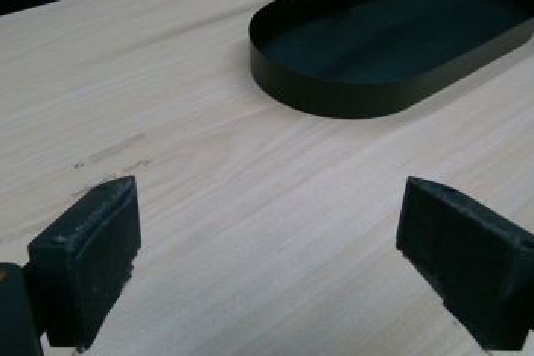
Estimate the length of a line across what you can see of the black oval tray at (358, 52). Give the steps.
Real span ≈ 20.9 cm
Edge pixels: (250, 54), (501, 54)
Span in pixels = 501 − 250 = 251 px
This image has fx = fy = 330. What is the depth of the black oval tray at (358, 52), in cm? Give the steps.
Distance = focal length × real span ÷ span in pixels = 330 × 20.9 ÷ 251 = 27.5 cm
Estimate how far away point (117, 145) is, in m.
0.238
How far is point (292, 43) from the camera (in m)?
0.307
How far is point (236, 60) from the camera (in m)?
0.302
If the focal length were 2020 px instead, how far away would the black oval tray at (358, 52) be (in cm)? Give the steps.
Distance = focal length × real span ÷ span in pixels = 2020 × 20.9 ÷ 251 = 168.2 cm
